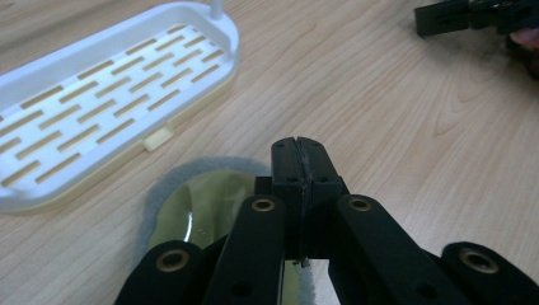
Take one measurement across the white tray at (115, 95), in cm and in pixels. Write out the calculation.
True size ≈ 7.3 cm
Edge pixels: (83, 40), (133, 154)
Apparent size = √((133 - 83)² + (154 - 40)²) = 124 px
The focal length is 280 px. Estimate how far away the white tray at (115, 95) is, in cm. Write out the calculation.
Distance from the camera = focal length × true size / apparent size = 280 × 7.3 / 124 = 16.5 cm
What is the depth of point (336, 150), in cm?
18.0
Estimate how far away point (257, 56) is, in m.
0.209
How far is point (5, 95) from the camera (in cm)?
14.3
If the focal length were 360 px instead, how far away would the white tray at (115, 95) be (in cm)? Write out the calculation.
Distance from the camera = focal length × true size / apparent size = 360 × 7.3 / 124 = 21.2 cm
